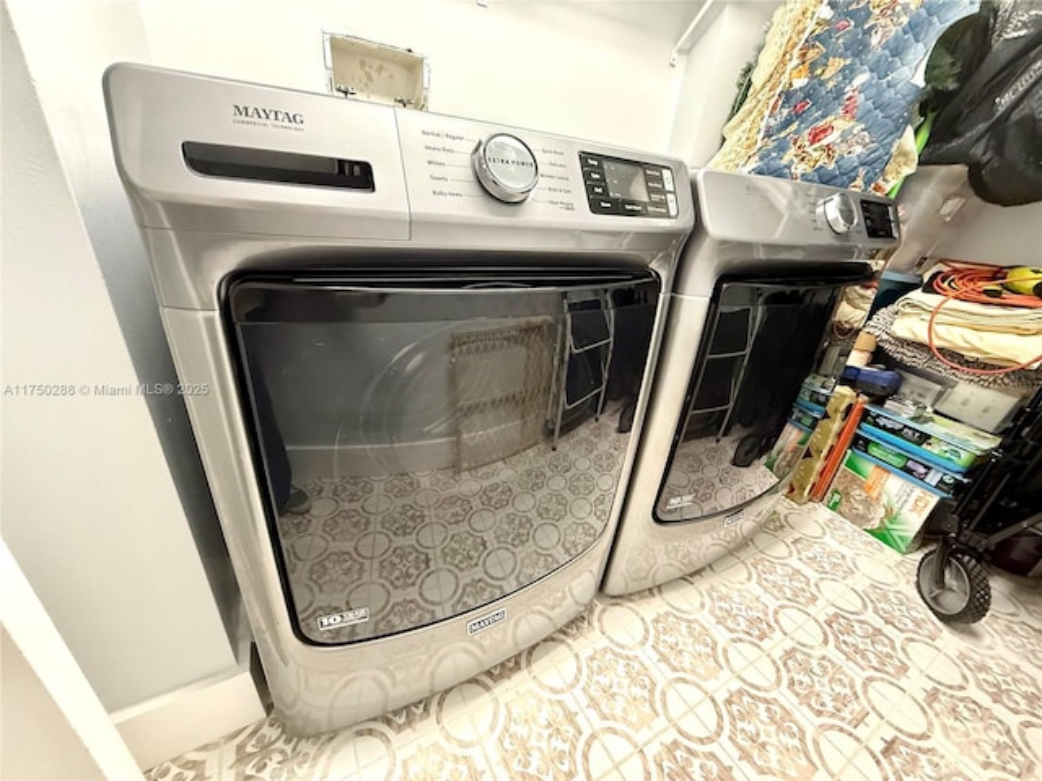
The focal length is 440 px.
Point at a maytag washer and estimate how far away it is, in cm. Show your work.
Pixel: (398, 368)
Opposite edges: (319, 95), (476, 671)
Apparent size = √((476 − 319)² + (671 − 95)²) = 597 px
True size ≈ 78.3 cm
Distance from the camera = focal length × true size / apparent size = 440 × 78.3 / 597 = 57.7 cm
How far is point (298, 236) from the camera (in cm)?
46.6
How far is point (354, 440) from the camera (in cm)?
56.9
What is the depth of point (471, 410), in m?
0.621
